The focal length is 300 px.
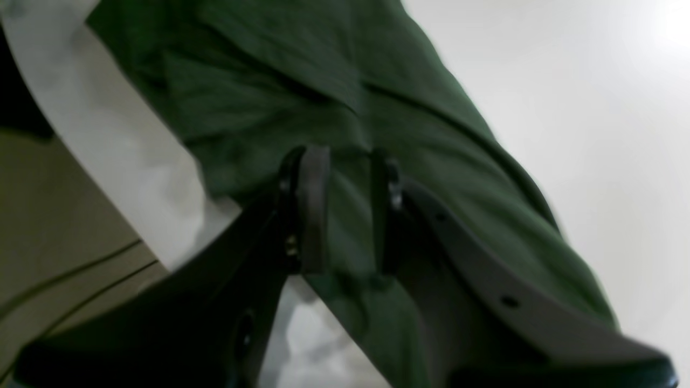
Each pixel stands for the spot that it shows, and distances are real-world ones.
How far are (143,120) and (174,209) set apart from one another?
0.07m

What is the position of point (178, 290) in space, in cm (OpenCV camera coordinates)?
(-3.3, 1.9, 5.8)

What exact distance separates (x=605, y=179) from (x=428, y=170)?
13.6 cm

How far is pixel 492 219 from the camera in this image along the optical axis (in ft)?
0.68

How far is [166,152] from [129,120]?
0.123ft

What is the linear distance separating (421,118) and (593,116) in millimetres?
131

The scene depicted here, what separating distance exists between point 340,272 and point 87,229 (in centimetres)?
107.4

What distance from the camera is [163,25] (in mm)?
219

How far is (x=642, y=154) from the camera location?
22.1cm

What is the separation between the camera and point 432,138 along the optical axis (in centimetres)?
21.8

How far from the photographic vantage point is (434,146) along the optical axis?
0.22 m

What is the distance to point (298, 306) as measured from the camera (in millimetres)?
226

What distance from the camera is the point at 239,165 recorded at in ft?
0.67

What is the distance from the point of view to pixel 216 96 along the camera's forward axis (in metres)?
0.22

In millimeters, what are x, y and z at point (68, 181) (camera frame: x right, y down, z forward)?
(-863, -39, 910)

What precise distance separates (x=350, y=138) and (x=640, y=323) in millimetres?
267

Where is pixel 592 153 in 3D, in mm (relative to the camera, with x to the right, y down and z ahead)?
(186, -31, 221)

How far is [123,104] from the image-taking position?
223 millimetres
